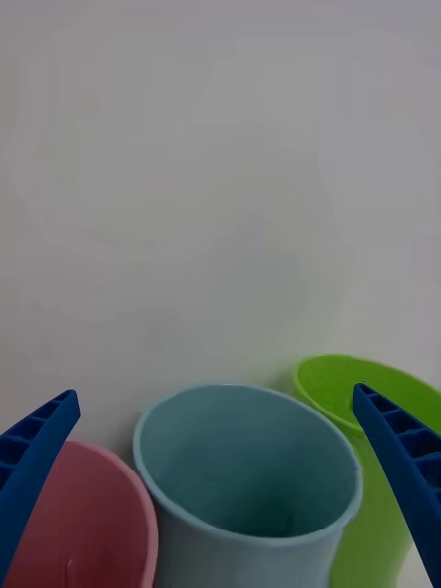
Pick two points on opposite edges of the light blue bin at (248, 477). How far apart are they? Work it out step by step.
True size ≈ 14.0 cm
Opposite edges: (145, 486), (362, 486)
Apparent size = 362 - 145 = 217 px
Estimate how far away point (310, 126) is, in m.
0.335
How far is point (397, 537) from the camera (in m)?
0.337
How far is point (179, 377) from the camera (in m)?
0.332
